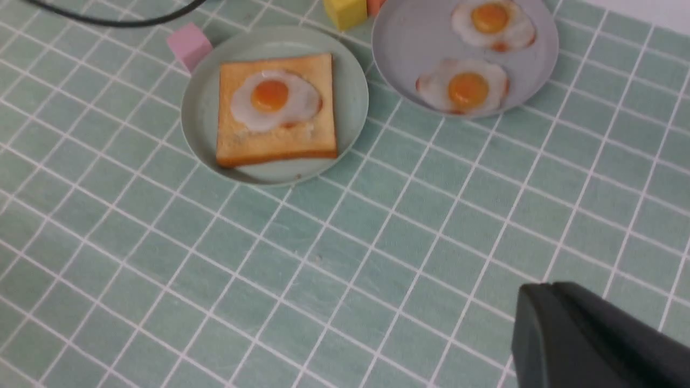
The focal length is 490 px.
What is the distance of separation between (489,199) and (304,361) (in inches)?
8.81

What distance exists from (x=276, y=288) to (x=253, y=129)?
16.1 centimetres

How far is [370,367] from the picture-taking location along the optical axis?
0.413m

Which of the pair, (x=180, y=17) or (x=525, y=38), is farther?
(x=180, y=17)

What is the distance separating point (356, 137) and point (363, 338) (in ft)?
0.630

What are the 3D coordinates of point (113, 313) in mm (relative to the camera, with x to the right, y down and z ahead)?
(-224, 103, 456)

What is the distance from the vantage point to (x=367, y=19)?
556 millimetres

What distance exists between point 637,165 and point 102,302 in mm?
518

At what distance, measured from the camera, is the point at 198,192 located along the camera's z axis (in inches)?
19.61

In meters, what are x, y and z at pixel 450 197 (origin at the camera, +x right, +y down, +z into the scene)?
(0.091, -0.005, 0.467)

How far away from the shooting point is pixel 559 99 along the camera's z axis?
0.498 m

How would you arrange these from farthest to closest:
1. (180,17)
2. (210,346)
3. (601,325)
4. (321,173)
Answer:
(180,17), (321,173), (210,346), (601,325)

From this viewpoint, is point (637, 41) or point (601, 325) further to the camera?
point (637, 41)

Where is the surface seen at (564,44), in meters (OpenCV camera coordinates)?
(0.223, -0.168, 0.523)

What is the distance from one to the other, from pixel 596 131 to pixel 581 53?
9.5cm

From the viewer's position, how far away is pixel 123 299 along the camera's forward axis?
1.511ft

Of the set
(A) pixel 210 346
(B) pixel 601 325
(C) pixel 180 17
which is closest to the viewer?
(B) pixel 601 325

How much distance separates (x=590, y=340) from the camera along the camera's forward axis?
0.088 meters

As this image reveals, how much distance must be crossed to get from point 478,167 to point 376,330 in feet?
0.608

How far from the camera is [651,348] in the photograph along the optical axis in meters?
0.083

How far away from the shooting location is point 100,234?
0.490 m

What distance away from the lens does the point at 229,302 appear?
44.8 centimetres
